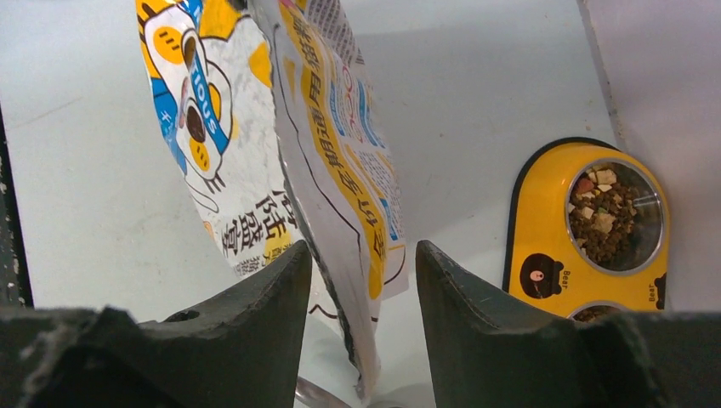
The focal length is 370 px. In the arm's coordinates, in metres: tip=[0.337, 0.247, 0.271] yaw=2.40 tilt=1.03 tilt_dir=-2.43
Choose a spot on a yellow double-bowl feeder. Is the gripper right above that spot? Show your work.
Yellow double-bowl feeder: pixel (574, 286)
Going straight down, the gripper lands at: (359, 248)
Error right in the picture ≈ 0.282 m
Error up in the picture ≈ -0.041 m
Picture right, in the arm's axes = (cos(yaw), sin(yaw)) = (cos(2.40), sin(2.40)) = (-0.737, 0.675)
Picture up, in the arm's axes = (-sin(yaw), cos(yaw)) = (-0.675, -0.737)
Move = error right · picture right + error up · picture up = 0.282 · (-0.737, 0.675) + (-0.041) · (-0.675, -0.737) = (-0.180, 0.221) m
Target = tip + move = (0.337, 0.247) + (-0.180, 0.221) = (0.157, 0.468) m
Distance to move = √((-0.180)² + 0.221²) = 0.285 m
Lined up (within 0.02 m)? 0.285 ≥ 0.02, so no
